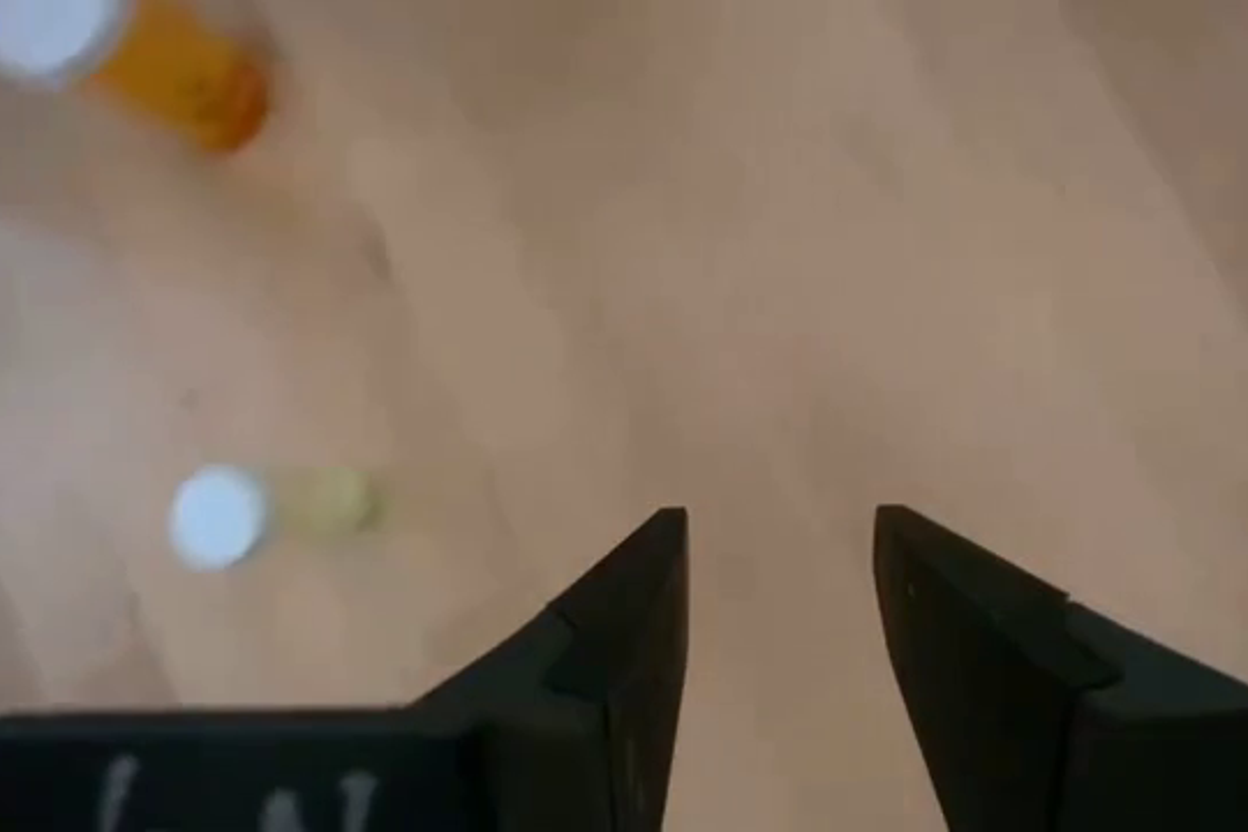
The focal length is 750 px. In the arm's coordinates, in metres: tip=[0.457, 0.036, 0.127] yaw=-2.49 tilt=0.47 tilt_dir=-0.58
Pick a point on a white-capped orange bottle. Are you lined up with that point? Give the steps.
White-capped orange bottle: at (135, 49)
Where the gripper would land: (827, 509)
Offset right in the image ≈ -0.196 m
Offset up in the image ≈ 0.133 m
Image right, in the arm's axes = (cos(yaw), sin(yaw)) = (cos(-2.49), sin(-2.49)) = (-0.795, -0.606)
Image up, in the arm's axes = (-sin(yaw), cos(yaw)) = (0.606, -0.795)
Move = offset right · image right + offset up · image up = -0.196 · (-0.795, -0.606) + 0.133 · (0.606, -0.795) = (0.236, 0.013) m
Target = tip + move = (0.457, 0.036) + (0.236, 0.013) = (0.693, 0.049) m
Length of the move = √(0.236² + 0.013²) = 0.236 m
Lined up (within 0.02 m)? 0.236 ≥ 0.02, so no
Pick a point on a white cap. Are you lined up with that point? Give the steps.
White cap: at (223, 507)
Where the gripper would land: (827, 509)
Offset right in the image ≈ -0.151 m
Offset up in the image ≈ 0.001 m
Image right, in the arm's axes = (cos(yaw), sin(yaw)) = (cos(-2.49), sin(-2.49)) = (-0.795, -0.606)
Image up, in the arm's axes = (-sin(yaw), cos(yaw)) = (0.606, -0.795)
Move = offset right · image right + offset up · image up = -0.151 · (-0.795, -0.606) + 0.001 · (0.606, -0.795) = (0.121, 0.091) m
Target = tip + move = (0.457, 0.036) + (0.121, 0.091) = (0.578, 0.127) m
Length of the move = √(0.121² + 0.091²) = 0.151 m
Lined up (within 0.02 m)? 0.151 ≥ 0.02, so no
